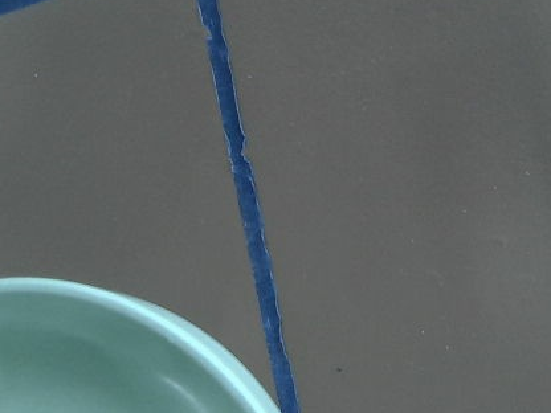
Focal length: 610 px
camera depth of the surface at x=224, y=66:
29.2 centimeters
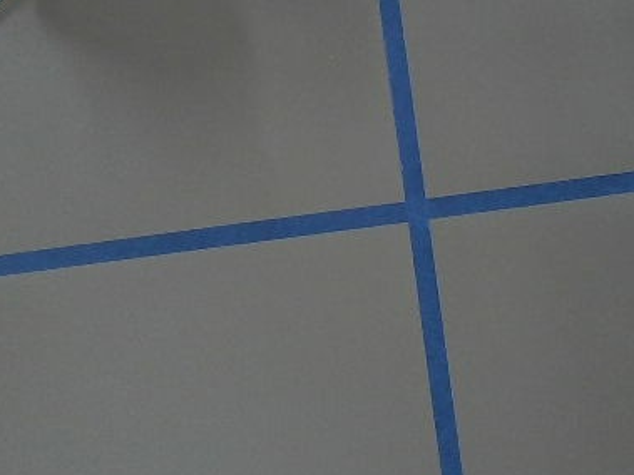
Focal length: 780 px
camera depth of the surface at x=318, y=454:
38.0 centimeters
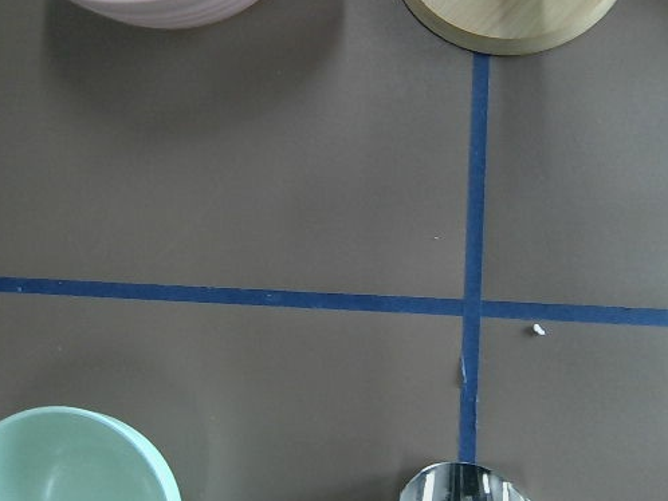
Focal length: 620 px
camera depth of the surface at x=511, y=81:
37.9 centimeters
